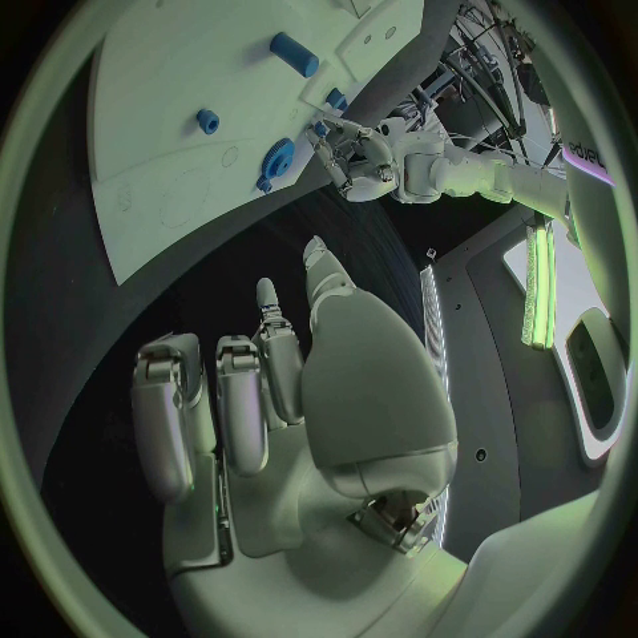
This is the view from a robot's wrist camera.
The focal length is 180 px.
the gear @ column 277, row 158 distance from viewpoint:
0.22 meters.
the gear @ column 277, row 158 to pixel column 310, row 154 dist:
0.14 meters.
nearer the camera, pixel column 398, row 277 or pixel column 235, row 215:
Pixel column 235, row 215.
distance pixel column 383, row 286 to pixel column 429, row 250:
1.68 meters.
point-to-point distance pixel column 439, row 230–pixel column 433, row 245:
0.22 meters.
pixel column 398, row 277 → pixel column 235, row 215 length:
1.86 meters.
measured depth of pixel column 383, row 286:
1.47 meters.
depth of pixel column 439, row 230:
2.17 meters.
